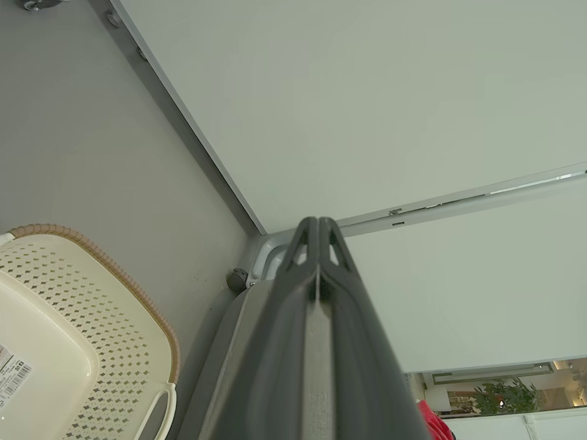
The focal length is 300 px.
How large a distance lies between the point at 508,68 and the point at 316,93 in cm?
39.6

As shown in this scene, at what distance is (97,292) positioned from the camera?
0.430 metres

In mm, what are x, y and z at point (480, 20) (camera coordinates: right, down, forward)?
(349, -373, 519)

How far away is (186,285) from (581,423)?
14.920 feet

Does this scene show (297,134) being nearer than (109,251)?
No

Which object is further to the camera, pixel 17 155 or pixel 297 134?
pixel 297 134

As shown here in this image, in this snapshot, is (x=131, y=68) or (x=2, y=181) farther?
(x=131, y=68)

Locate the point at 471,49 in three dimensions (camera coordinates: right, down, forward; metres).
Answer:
(0.351, -0.335, 0.554)

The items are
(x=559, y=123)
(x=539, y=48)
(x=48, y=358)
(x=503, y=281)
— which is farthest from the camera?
(x=503, y=281)

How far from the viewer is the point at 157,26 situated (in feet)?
2.003

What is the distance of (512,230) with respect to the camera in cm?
82.4

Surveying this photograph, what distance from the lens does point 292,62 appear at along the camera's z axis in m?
0.620

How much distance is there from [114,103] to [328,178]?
51.6 cm

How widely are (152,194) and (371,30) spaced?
1.878 feet

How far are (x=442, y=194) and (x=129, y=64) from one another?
838mm

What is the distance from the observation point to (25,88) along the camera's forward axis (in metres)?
0.479

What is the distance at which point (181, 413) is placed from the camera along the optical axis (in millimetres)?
608

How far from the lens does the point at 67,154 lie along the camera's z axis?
52.6 cm

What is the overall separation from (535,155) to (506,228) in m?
0.235

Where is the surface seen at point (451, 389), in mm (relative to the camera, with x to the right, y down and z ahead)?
(2236, 2403, 4130)

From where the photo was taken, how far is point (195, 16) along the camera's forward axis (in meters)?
0.589

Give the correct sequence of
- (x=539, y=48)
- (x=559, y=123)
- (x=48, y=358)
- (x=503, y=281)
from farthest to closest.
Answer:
(x=503, y=281) → (x=559, y=123) → (x=539, y=48) → (x=48, y=358)

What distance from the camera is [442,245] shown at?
2.943 feet
